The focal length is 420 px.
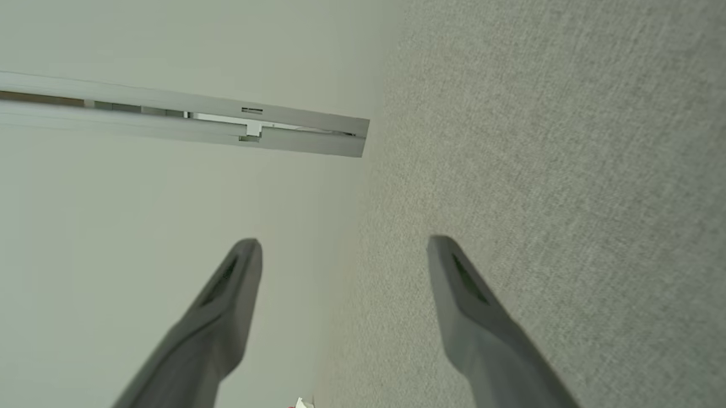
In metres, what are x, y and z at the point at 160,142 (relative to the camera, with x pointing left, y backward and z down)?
(0.348, -0.695, -0.106)

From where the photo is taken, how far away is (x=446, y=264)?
9.7 centimetres

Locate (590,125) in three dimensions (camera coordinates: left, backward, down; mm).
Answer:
(-82, -157, -28)

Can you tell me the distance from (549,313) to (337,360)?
332 mm

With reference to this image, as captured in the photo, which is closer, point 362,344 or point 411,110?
point 411,110

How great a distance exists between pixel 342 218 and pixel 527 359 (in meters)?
0.776

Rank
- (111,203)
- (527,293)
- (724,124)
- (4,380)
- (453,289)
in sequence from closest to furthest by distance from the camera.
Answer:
(453,289) → (724,124) → (527,293) → (111,203) → (4,380)

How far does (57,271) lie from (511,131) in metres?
0.895

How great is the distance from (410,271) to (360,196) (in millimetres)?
154

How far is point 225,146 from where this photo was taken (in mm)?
724

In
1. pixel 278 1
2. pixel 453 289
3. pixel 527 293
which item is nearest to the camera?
pixel 453 289

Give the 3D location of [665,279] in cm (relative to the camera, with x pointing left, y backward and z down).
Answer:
(-9.0, -12.9, 2.3)

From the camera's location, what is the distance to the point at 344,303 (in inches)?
17.47

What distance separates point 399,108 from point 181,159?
519mm

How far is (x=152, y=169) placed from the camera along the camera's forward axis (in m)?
0.714

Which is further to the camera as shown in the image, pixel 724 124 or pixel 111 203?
pixel 111 203

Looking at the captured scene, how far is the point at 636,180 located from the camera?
13.9 centimetres

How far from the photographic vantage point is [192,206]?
76.6 cm

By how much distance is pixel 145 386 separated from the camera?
0.064 m

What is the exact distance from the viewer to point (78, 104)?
634 mm

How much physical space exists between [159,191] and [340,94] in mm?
372

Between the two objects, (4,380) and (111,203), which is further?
(4,380)

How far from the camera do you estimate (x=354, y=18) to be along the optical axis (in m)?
0.664
